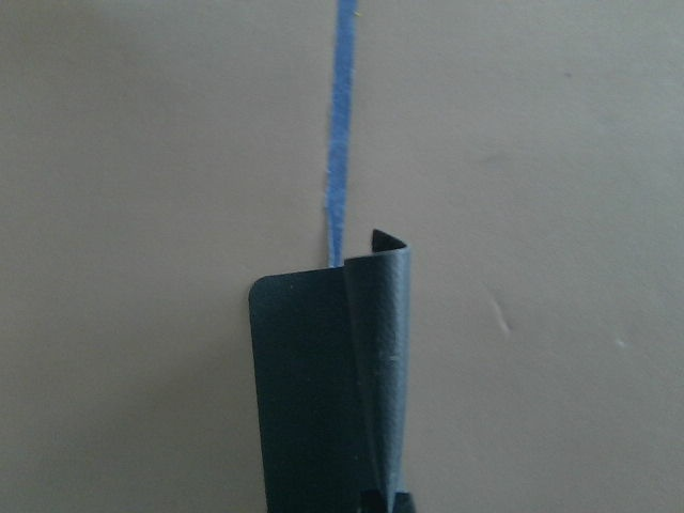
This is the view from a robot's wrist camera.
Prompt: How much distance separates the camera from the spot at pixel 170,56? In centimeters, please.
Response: 26cm

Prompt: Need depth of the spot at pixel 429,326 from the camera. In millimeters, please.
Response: 219mm

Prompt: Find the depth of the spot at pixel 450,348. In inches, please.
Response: 9in

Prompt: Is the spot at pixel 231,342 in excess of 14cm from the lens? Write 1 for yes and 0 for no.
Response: 1

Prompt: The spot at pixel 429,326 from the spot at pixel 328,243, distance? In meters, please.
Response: 0.06m

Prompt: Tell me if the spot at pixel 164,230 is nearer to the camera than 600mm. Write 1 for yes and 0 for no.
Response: 1

